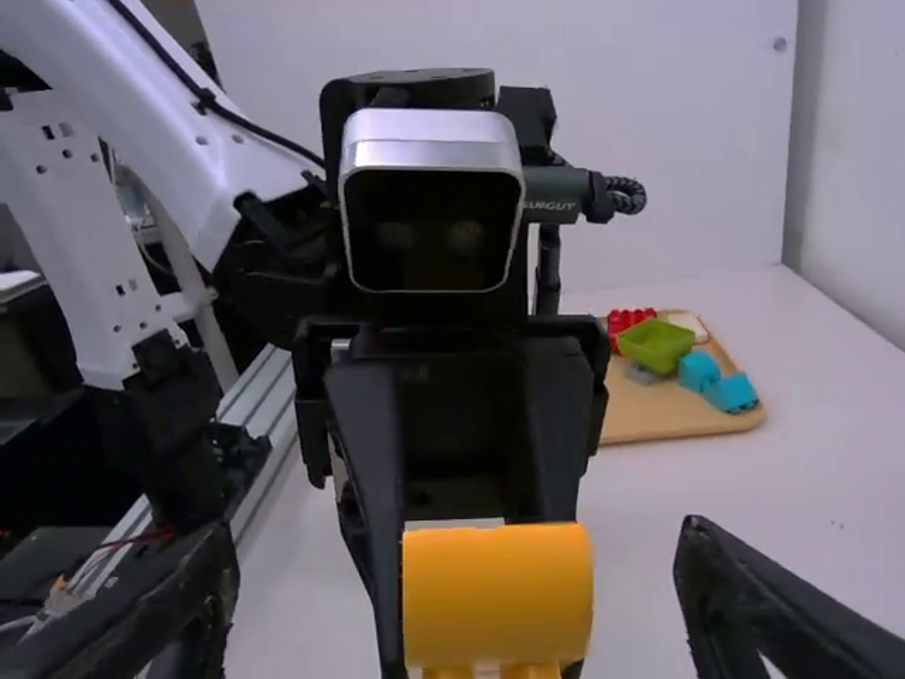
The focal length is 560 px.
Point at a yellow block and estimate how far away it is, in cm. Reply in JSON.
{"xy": [491, 594], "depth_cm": 8.8}
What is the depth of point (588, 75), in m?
0.742
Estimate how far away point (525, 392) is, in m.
0.151
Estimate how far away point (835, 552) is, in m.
0.391
